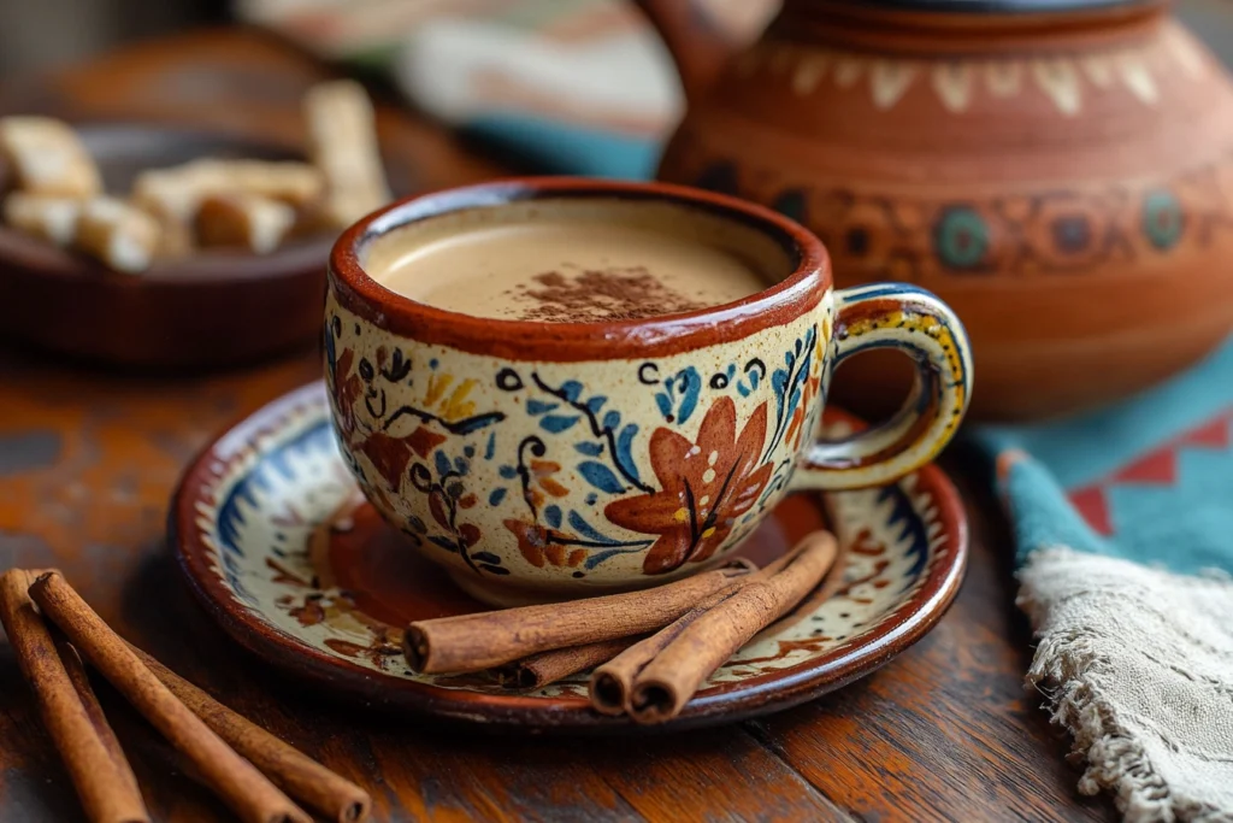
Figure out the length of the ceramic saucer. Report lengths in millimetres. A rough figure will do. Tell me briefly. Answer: Physically, the ceramic saucer is about 157 mm in length.
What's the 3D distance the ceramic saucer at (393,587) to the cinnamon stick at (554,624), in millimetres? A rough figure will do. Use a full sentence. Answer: A string stretched from the ceramic saucer at (393,587) to the cinnamon stick at (554,624) would measure 58 mm.
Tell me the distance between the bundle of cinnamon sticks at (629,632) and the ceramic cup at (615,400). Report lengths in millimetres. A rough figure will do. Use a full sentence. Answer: The direct distance between the bundle of cinnamon sticks at (629,632) and the ceramic cup at (615,400) works out to 45 mm.
